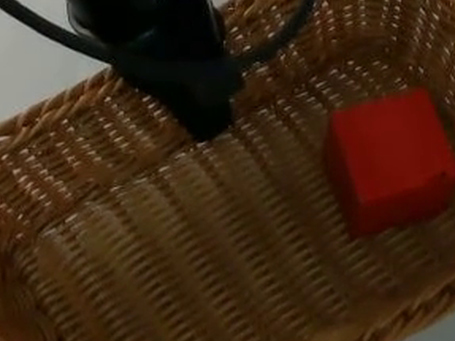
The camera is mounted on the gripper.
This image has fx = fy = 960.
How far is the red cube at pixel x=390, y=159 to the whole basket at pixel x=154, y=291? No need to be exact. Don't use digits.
five inches

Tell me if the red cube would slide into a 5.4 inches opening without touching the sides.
yes

